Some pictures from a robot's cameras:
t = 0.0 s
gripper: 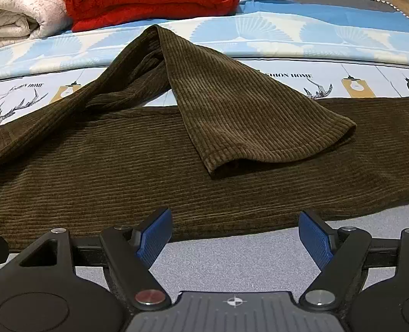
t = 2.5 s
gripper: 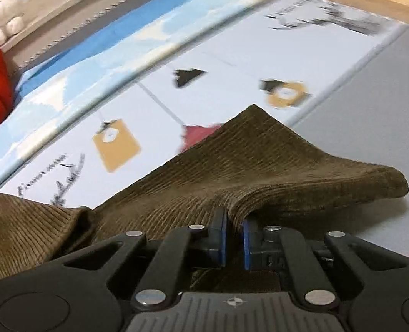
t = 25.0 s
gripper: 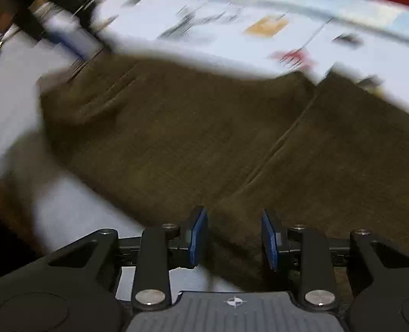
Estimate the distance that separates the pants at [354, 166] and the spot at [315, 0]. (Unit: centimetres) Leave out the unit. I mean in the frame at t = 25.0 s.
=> 69.5
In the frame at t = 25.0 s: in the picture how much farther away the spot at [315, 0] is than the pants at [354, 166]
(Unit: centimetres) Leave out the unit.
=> 45.5
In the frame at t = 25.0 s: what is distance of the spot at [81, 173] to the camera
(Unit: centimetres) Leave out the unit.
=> 31.8
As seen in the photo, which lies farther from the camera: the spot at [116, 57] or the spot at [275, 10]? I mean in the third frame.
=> spot at [275, 10]
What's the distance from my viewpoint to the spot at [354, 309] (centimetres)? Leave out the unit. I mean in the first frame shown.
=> 5.0
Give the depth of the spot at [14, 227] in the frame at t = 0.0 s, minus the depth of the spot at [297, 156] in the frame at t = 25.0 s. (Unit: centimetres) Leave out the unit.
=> 5.4
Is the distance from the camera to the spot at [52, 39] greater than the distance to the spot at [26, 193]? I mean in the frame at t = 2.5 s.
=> Yes.
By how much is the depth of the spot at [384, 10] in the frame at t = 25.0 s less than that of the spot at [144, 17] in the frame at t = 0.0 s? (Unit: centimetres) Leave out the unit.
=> 18.7
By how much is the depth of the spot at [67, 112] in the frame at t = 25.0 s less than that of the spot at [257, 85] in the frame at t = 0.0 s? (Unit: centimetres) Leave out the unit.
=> 14.0
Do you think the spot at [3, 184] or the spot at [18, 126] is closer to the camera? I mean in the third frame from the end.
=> spot at [3, 184]
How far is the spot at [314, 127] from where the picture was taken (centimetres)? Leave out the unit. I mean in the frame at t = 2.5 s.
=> 32.3
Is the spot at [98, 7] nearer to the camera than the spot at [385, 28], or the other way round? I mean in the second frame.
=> spot at [385, 28]
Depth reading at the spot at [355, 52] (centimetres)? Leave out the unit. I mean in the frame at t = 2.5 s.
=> 38.4
